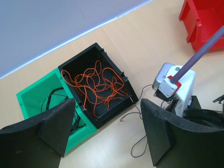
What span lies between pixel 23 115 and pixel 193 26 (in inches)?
18.38

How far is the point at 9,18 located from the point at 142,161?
0.476m

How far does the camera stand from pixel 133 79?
0.383 metres

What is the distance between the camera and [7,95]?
17.13 inches

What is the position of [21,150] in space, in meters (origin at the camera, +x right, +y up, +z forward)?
(-0.043, -0.030, 0.063)

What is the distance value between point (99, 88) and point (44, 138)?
29.9cm

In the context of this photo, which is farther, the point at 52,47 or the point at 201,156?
the point at 52,47

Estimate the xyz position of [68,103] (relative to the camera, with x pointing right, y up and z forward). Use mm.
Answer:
(-42, -17, 128)

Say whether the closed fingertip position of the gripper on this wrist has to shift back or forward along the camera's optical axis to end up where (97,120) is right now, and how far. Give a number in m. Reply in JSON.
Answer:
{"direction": "forward", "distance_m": 0.159}

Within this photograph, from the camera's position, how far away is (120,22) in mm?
474

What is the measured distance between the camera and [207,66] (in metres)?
0.361

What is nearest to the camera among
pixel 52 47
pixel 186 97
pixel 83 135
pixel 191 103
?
pixel 186 97

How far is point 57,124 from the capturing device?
103 millimetres

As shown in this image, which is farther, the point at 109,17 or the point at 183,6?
the point at 109,17

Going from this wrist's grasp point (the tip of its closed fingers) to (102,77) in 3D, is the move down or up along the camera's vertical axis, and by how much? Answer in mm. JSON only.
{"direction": "up", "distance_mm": 40}

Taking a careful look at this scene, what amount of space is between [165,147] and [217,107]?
0.320m

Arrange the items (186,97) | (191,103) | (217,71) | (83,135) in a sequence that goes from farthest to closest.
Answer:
(217,71) → (83,135) → (191,103) → (186,97)

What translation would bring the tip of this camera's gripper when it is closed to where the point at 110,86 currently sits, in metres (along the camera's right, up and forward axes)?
(-0.001, 0.014, 0.224)

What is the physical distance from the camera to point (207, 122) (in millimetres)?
186

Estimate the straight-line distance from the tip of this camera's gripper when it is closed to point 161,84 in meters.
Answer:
0.076

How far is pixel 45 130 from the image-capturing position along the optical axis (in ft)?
0.279

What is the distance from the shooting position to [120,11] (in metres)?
0.480

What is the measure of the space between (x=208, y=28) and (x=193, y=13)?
0.103 m

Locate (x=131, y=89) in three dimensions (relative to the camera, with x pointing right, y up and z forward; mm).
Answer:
(41, -9, 314)

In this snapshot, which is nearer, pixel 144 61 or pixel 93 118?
pixel 93 118

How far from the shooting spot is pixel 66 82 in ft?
1.063

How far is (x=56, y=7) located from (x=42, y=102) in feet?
0.882
